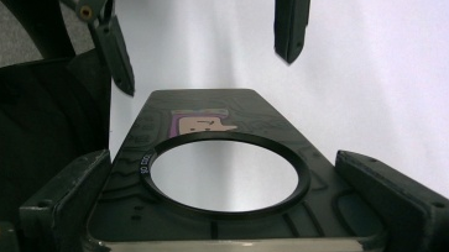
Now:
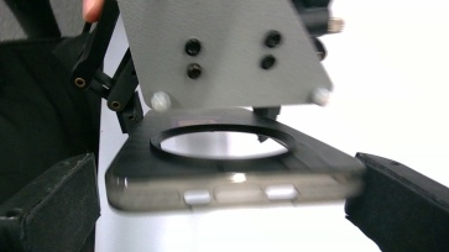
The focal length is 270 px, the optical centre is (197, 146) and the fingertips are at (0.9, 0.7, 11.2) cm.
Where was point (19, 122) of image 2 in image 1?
[29, 129]
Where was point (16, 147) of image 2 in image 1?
[26, 153]
